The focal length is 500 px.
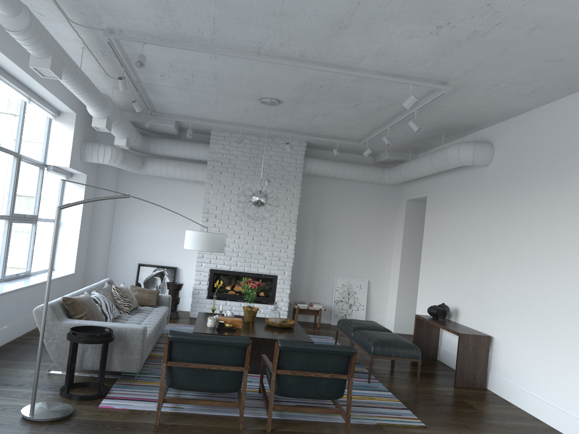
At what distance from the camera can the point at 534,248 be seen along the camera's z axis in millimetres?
5297

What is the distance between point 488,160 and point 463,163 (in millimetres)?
297

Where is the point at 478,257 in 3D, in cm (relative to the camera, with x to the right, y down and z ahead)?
(242, 52, 642)

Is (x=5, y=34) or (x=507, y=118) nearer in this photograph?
(x=5, y=34)

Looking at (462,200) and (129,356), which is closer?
(129,356)

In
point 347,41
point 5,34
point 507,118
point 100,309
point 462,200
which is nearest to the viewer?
point 347,41

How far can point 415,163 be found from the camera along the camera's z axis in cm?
778

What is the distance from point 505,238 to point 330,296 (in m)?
4.13

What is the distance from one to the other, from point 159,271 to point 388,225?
4.34 metres

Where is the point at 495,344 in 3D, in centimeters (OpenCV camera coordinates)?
(239, 148, 581)

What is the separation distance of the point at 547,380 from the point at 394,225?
4.97 meters

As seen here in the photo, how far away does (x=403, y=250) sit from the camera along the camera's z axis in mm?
9188

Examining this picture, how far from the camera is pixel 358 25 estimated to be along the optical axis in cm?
397

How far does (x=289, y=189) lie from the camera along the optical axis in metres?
8.75

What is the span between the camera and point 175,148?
8617mm

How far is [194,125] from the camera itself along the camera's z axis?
27.7ft

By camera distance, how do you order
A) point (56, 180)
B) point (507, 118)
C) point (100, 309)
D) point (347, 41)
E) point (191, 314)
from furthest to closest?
point (56, 180)
point (191, 314)
point (507, 118)
point (100, 309)
point (347, 41)

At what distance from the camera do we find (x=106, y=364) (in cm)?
441

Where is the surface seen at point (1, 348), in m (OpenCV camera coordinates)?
(-3.06, 1.40, 5.33)

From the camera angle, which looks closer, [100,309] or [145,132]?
[100,309]

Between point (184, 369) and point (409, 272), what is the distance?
20.1ft

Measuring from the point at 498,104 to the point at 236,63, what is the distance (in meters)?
2.92

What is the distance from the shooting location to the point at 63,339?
444 centimetres
